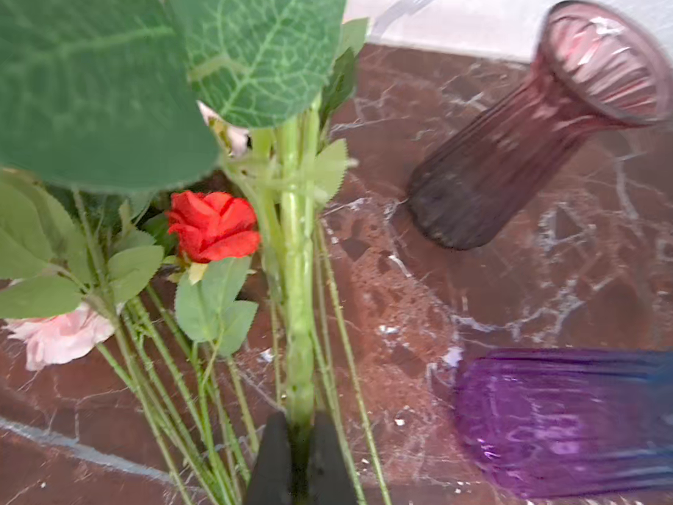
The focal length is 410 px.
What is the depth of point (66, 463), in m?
0.290
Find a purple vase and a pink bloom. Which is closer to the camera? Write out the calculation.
Purple vase: at (616, 71), depth ~ 29.5 cm
Pink bloom: at (63, 337), depth ~ 26.6 cm
Depths: 26.6 < 29.5
Closer to the camera: pink bloom
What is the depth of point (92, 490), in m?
0.287
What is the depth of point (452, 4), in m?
0.540
